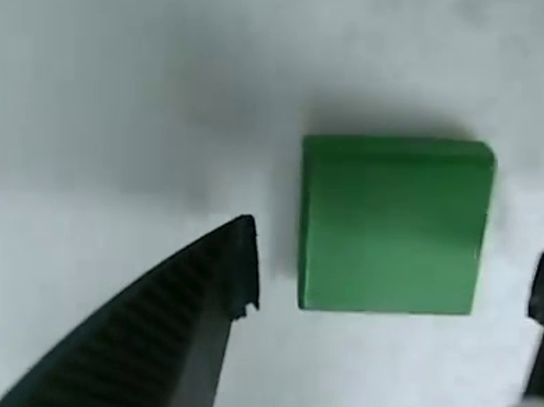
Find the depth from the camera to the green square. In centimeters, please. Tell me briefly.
12 cm from the camera.

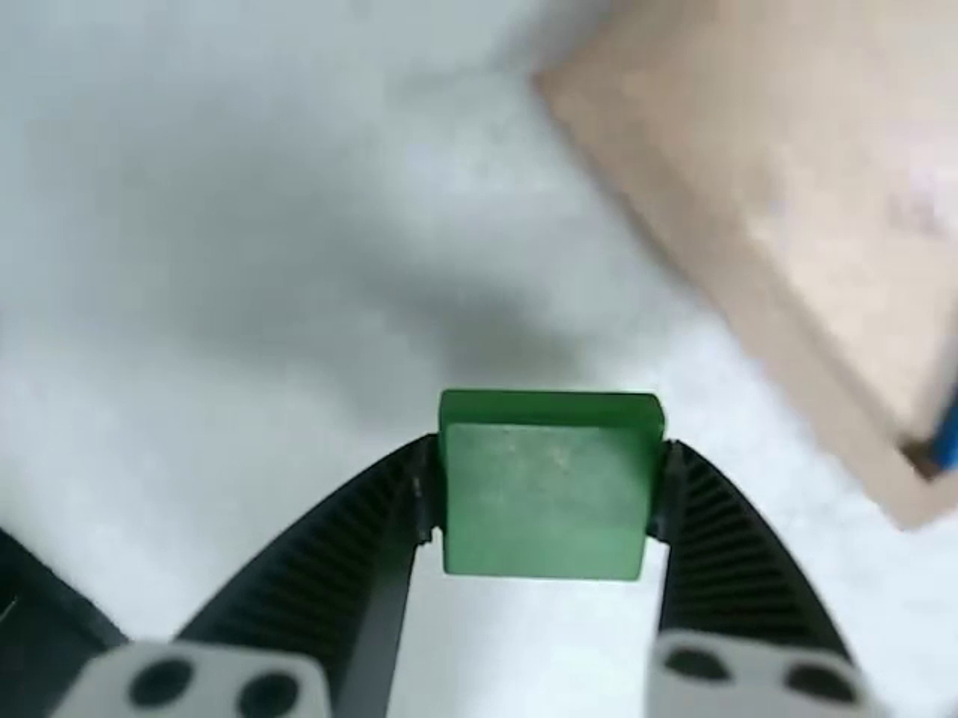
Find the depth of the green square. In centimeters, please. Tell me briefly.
12 cm from the camera.

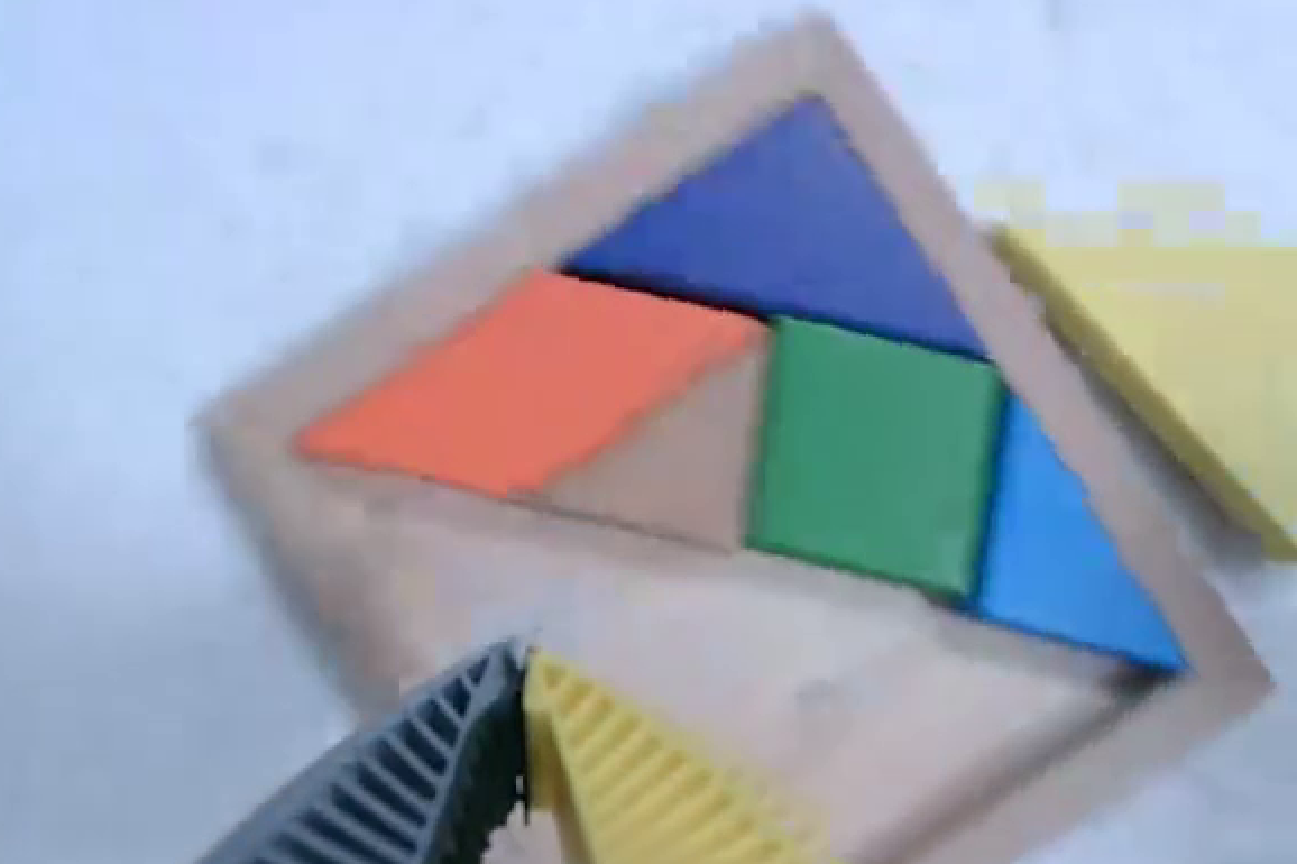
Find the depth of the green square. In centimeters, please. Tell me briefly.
15 cm from the camera.

